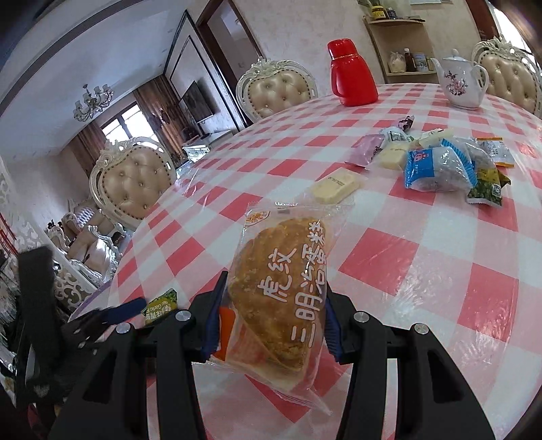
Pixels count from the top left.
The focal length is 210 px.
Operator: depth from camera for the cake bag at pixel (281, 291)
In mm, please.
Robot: I'd say 92 millimeters.
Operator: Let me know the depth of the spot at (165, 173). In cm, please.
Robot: The spot at (165, 173) sits about 112 centimeters away.
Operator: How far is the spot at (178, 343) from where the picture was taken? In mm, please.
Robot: 59 millimeters, roughly.
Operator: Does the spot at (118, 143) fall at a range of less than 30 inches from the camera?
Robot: nope
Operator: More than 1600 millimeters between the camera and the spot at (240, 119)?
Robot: yep
